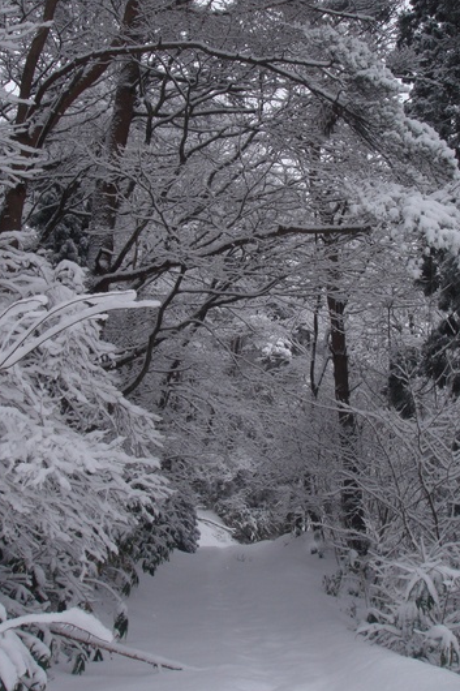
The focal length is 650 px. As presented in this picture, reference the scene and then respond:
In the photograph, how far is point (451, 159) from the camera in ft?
18.2

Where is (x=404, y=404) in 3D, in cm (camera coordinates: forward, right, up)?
(815, 218, -74)

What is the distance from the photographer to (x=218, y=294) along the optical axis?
637cm

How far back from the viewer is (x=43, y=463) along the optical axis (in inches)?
139

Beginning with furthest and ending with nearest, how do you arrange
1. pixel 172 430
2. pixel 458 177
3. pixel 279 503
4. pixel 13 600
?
pixel 279 503, pixel 172 430, pixel 458 177, pixel 13 600

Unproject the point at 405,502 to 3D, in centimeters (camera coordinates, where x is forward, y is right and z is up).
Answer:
(688, 184, -164)

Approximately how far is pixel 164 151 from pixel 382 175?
276cm

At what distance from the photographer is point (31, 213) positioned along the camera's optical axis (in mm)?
8061

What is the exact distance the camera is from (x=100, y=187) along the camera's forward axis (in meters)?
7.66

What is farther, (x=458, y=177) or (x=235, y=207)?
(x=235, y=207)

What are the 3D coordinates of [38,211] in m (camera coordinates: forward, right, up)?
(8.72, -2.55, 1.78)

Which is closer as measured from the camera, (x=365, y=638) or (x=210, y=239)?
(x=365, y=638)

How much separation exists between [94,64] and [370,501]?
666 centimetres

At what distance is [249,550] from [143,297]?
28.8ft

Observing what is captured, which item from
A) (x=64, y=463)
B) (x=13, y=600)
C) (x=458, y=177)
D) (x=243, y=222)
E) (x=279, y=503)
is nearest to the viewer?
(x=64, y=463)

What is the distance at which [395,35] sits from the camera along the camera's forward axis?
28.1 feet

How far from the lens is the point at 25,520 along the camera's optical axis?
3.76 m

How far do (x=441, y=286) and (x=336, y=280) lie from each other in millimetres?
1290

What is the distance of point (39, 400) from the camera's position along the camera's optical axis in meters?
3.37

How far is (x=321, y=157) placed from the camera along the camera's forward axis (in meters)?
7.26

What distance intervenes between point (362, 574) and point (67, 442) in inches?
292

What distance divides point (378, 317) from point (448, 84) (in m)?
3.82

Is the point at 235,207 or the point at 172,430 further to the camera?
the point at 172,430
